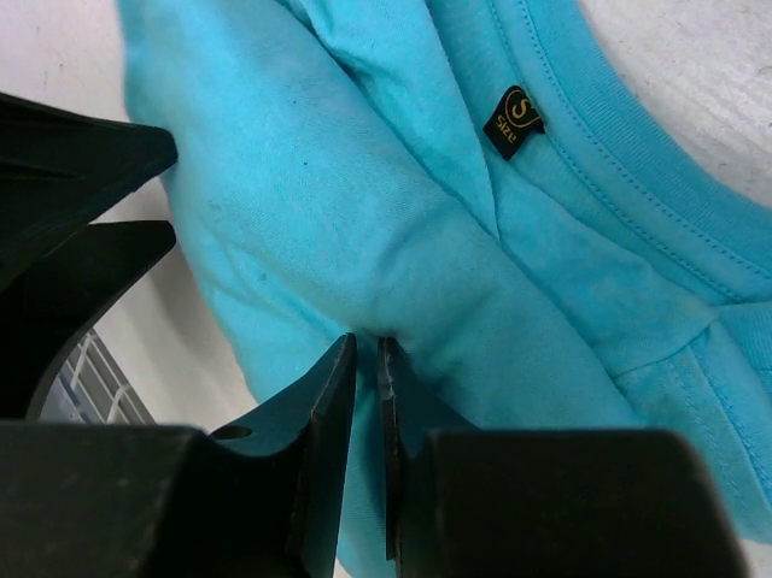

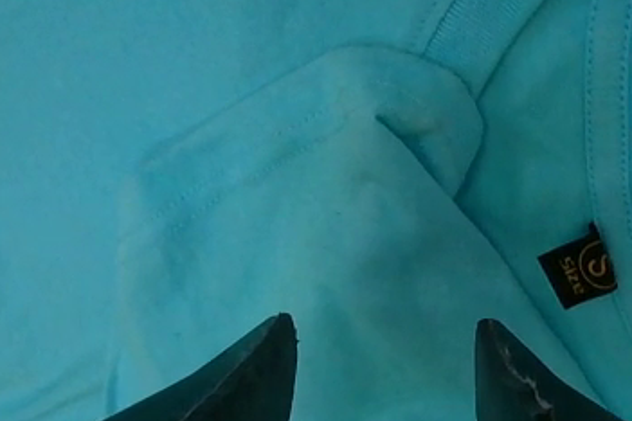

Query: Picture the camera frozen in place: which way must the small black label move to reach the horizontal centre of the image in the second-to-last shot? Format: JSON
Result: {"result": "left"}
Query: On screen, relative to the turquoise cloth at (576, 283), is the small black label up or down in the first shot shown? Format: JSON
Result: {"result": "up"}
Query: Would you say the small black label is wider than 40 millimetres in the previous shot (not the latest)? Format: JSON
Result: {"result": false}
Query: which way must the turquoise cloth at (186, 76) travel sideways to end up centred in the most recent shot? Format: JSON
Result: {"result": "right"}
